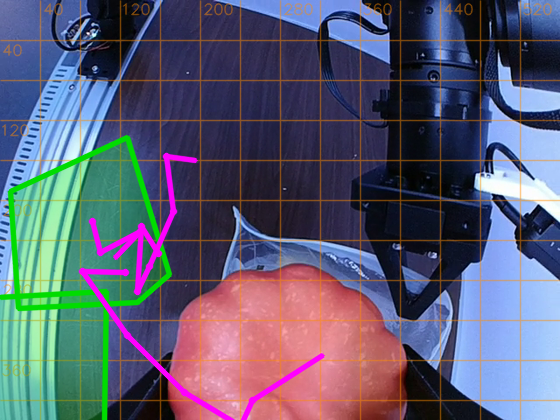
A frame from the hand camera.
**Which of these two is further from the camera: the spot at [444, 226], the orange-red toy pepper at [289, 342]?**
spot at [444, 226]

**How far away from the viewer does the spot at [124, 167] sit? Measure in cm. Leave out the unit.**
36.8

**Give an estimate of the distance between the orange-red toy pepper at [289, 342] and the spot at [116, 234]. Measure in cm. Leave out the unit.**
35.2

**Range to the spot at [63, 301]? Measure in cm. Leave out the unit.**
30.0

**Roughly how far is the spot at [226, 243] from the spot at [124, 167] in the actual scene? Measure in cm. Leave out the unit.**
17.9

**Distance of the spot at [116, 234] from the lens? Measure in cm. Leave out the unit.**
34.7

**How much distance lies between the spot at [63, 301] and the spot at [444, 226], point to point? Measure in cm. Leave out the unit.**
41.8

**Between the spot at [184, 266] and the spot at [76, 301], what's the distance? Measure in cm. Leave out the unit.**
16.0

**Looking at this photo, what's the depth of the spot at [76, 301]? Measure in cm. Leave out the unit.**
30.7

